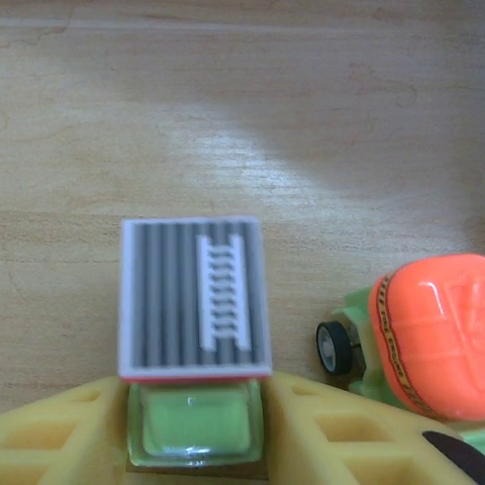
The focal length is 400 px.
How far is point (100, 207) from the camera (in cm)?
11.4
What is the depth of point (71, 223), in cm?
11.3
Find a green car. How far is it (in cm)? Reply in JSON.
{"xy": [192, 423], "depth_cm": 7.0}
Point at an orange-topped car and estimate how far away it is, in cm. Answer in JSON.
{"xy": [443, 338], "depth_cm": 6.8}
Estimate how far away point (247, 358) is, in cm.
6.7
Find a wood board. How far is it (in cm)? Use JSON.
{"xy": [18, 152], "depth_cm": 12.0}
